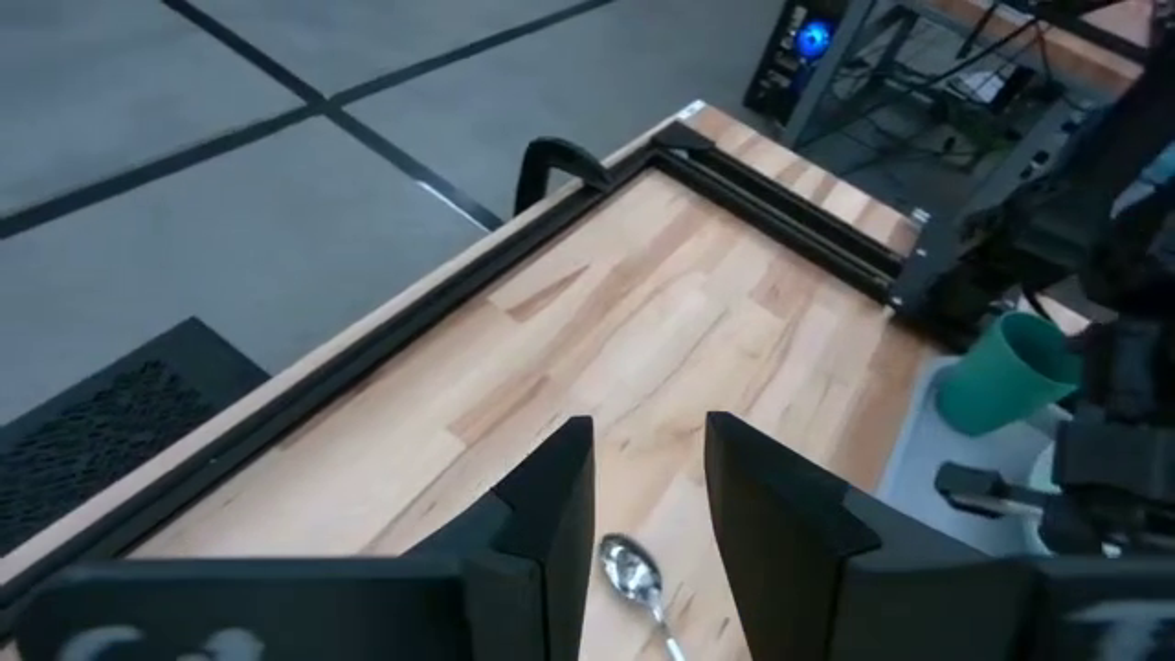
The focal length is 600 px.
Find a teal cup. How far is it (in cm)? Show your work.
Position in the image: (1008, 373)
Edge pixels: (957, 429), (1058, 330)
Span in pixels = sqrt((1058 - 957)^2 + (429 - 330)^2) = 141 px
True span: about 11.6 cm
Distance = focal length * true span / span in pixels = 600 * 11.6 / 141 = 49.4 cm
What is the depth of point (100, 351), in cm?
133.2
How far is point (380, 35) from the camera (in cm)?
240.8
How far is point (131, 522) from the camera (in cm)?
34.3
